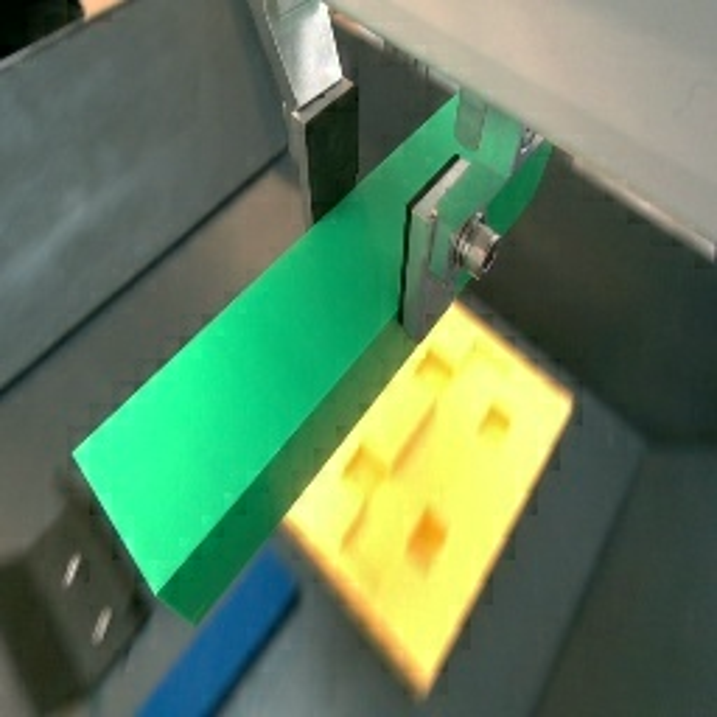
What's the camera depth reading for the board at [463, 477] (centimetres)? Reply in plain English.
The camera depth at the board at [463, 477] is 37.0 centimetres.

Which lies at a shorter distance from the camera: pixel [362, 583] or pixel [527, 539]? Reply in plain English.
The nearer to the camera, of pixel [362, 583] and pixel [527, 539], is pixel [362, 583].

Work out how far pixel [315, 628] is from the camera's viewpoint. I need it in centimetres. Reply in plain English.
From the look of it, pixel [315, 628] is 37.0 centimetres from the camera.

